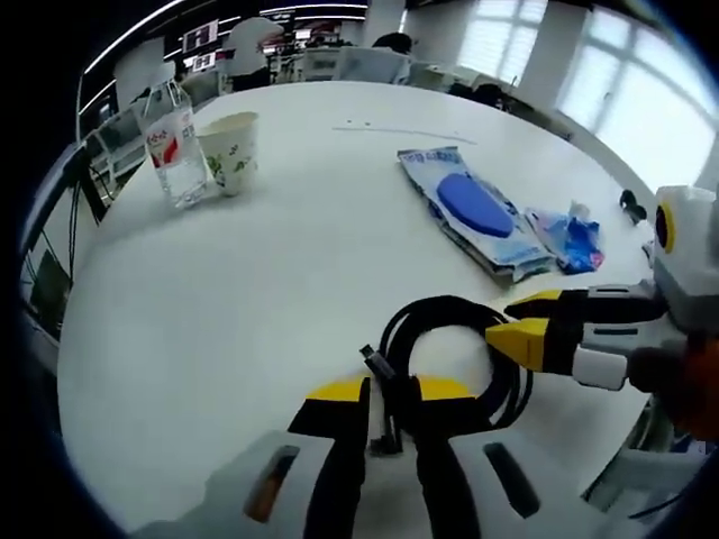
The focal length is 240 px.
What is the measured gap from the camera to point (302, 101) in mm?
449

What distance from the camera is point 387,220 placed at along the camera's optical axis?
22.3cm

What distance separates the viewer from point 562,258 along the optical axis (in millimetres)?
226

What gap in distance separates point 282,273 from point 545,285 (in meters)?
0.253

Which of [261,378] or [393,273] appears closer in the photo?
[261,378]

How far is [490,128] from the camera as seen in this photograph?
20.88 inches

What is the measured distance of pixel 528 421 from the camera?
13.1 centimetres

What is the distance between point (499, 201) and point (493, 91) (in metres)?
2.453

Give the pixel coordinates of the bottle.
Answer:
[171,144]

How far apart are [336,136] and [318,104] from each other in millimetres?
224

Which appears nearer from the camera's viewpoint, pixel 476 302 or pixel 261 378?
pixel 261 378

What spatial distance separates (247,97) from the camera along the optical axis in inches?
19.70

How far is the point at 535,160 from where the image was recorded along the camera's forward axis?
0.459 meters

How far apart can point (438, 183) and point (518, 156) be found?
334mm

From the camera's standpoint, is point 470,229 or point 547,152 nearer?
point 470,229

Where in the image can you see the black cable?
(449, 359)

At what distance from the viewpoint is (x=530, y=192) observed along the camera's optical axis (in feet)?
1.080

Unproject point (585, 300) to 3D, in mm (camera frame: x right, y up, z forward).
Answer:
(132, -15, 114)

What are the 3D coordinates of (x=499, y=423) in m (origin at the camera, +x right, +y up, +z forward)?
(0.080, -0.102, 0.128)
